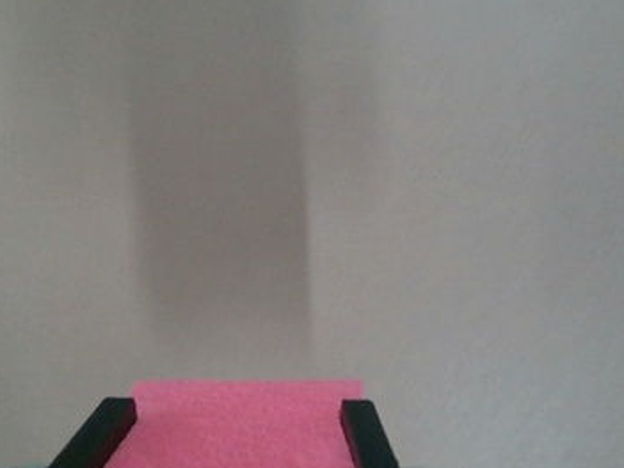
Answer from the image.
- the spot at [610, 84] observed depth: 26.3 centimetres
- direct distance the spot at [518, 378]–the spot at [128, 303]: 16.1 centimetres
- 3D dist the spot at [610, 84] to the spot at [134, 150]: 19.0 centimetres
- the spot at [107, 394] depth value: 29.4 centimetres
- the spot at [333, 32] depth from viewpoint: 27.2 centimetres
- the spot at [333, 32] / the spot at [107, 394] distance: 17.8 centimetres
